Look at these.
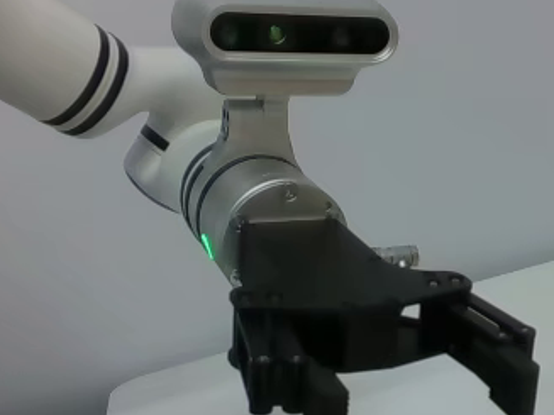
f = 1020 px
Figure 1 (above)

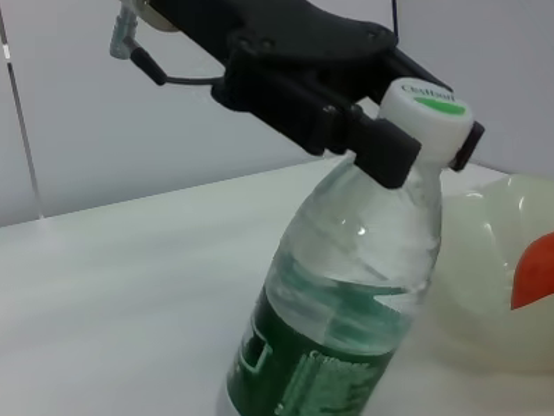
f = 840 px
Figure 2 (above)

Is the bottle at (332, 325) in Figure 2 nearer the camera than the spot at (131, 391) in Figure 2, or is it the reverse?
The bottle at (332, 325) in Figure 2.
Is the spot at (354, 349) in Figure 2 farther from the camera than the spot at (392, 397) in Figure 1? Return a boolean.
False
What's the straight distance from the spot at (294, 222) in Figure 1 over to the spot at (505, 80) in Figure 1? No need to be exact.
502 millimeters.
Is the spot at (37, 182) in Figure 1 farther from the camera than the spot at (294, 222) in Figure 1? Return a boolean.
True
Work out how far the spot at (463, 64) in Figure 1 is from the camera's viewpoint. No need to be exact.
867 millimeters.
